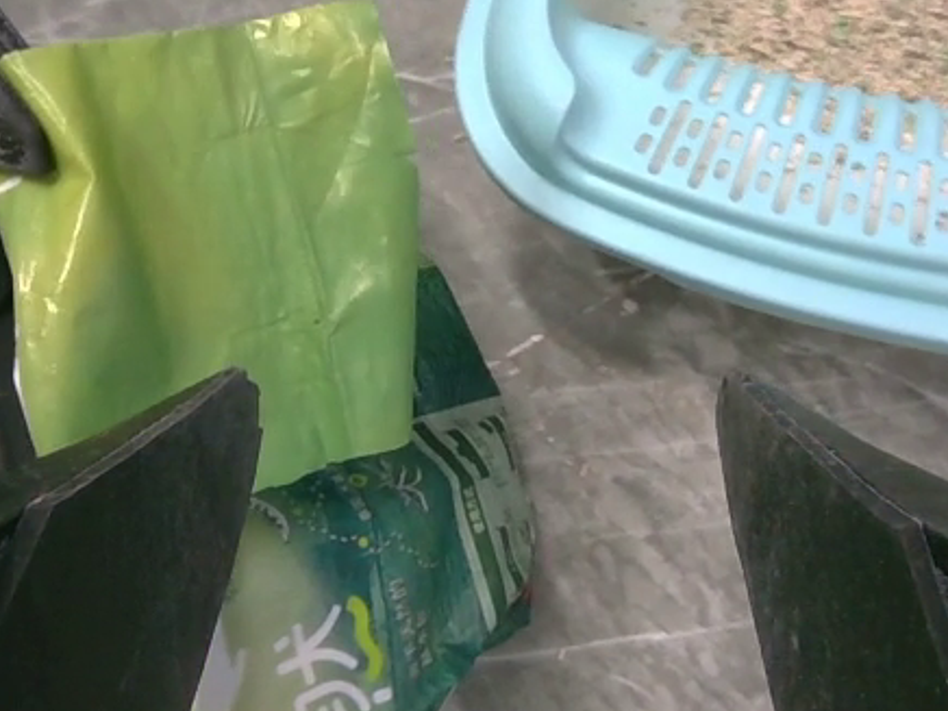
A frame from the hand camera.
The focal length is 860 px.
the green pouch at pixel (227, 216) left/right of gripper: Left
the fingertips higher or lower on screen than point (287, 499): Higher
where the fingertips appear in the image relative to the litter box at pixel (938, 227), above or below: Below
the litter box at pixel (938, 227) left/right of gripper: Right
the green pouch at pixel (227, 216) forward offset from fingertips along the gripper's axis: 7.3 cm
